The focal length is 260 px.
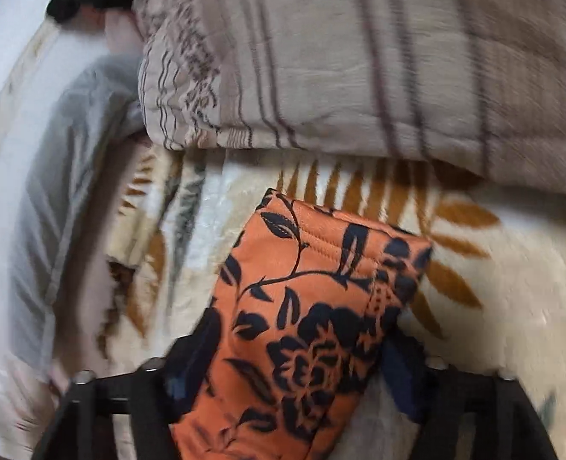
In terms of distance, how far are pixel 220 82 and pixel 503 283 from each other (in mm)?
210

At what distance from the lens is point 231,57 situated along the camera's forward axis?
5.82 inches

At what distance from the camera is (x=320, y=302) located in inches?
4.19

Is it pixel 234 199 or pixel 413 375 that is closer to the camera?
pixel 413 375

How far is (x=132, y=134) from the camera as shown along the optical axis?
36.8cm

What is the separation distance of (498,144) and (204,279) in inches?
8.90

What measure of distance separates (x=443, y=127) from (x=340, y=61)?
0.175 feet

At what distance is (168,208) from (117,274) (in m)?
0.133

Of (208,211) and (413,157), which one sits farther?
(208,211)

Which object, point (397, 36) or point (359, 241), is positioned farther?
point (359, 241)

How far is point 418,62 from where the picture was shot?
2.88 inches

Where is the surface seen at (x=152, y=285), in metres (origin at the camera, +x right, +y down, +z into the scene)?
(-0.184, 0.076, 0.330)

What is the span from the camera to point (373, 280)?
0.103 meters

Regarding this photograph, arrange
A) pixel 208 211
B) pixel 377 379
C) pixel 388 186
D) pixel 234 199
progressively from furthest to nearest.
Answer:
1. pixel 208 211
2. pixel 234 199
3. pixel 388 186
4. pixel 377 379

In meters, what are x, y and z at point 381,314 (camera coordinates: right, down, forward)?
(0.040, 0.034, 0.098)

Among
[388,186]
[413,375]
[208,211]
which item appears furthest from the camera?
[208,211]

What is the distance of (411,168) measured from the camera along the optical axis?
0.124 m

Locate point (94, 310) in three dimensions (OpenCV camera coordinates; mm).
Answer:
(-345, 140, 370)

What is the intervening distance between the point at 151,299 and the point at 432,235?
1.141ft

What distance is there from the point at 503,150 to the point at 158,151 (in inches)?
17.05

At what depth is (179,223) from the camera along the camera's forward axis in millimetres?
320

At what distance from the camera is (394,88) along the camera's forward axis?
88 mm

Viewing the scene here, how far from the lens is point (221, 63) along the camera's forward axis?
0.158 metres
